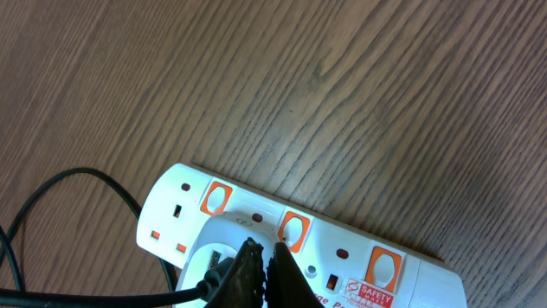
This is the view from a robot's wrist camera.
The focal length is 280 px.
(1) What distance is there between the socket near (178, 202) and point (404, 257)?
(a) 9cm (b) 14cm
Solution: b
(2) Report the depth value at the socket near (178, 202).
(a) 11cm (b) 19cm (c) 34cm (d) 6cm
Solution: b
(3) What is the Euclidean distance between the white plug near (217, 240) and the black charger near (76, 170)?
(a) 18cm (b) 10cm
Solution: a
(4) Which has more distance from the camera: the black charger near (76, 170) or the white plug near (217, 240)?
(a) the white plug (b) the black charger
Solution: b
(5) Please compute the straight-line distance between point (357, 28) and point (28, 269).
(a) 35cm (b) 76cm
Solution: a
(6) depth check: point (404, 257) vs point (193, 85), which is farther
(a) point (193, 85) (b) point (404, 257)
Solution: a
